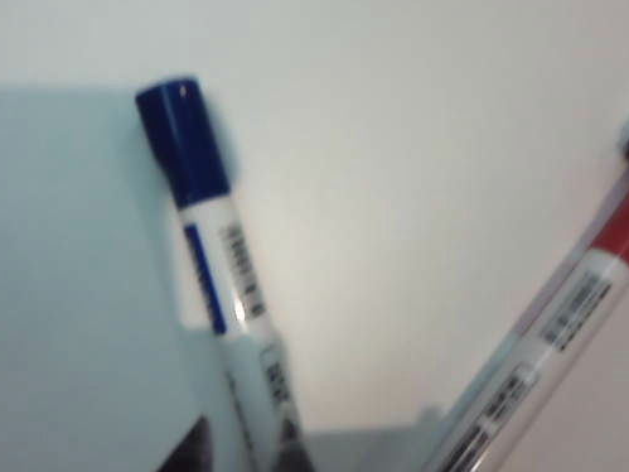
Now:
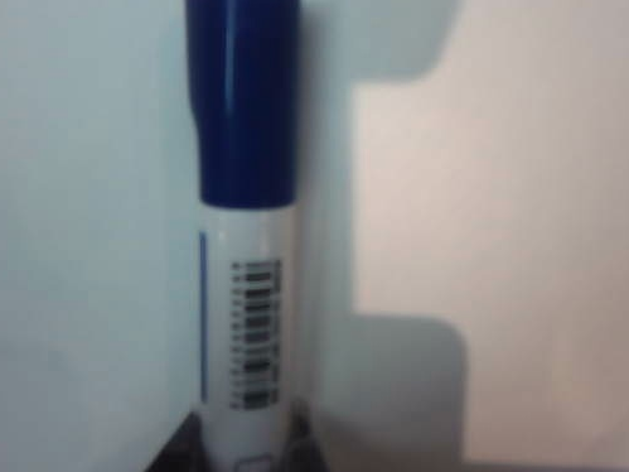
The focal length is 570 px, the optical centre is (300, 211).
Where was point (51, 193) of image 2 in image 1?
out of view
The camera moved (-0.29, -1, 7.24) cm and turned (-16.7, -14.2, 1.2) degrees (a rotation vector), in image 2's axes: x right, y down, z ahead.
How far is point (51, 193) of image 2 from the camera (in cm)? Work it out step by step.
Match in image 1: out of view, so can't triangulate
Depth by eye ≈ 9.4 cm
